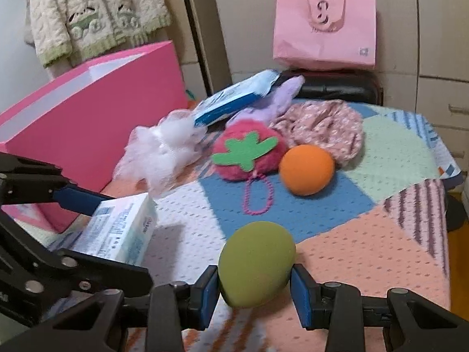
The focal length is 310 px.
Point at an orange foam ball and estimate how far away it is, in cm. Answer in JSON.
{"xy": [306, 170], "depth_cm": 23.3}
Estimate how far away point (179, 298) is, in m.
0.103
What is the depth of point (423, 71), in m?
0.851
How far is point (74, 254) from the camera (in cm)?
12.6
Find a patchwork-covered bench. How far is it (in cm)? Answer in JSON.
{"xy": [373, 247], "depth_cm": 19.9}
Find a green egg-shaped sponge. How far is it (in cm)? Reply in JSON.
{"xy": [255, 272], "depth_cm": 13.6}
